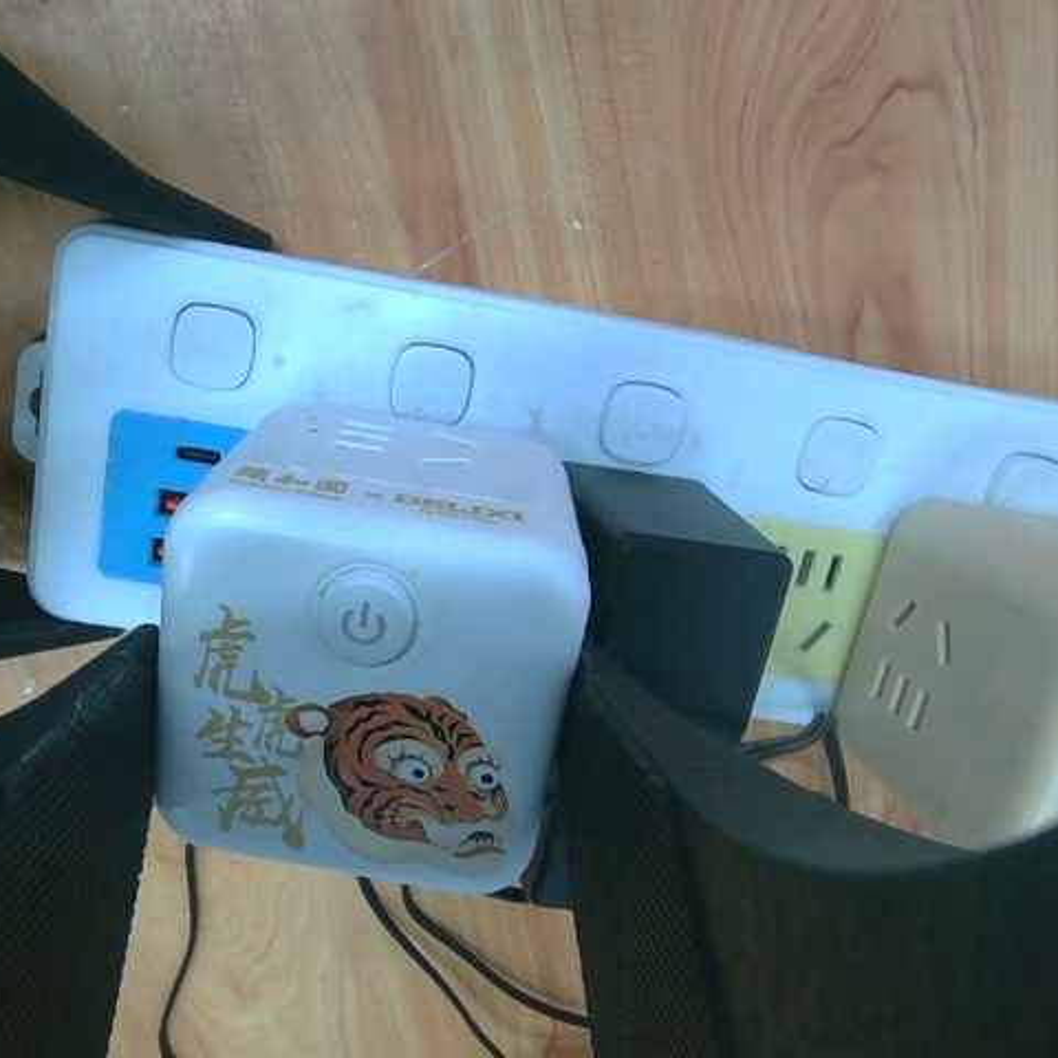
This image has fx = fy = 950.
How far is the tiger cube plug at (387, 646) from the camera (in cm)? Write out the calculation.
Actual size ≈ 5.4 cm
Edges: (162, 607), (568, 678)
Apparent size = √((568 − 162)² + (678 − 607)²) = 412 px
Distance from the camera = focal length × actual size ÷ apparent size = 950 × 5.4 ÷ 412 = 12.5 cm
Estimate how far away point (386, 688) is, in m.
0.127
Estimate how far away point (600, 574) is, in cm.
14.8
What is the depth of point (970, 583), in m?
0.167
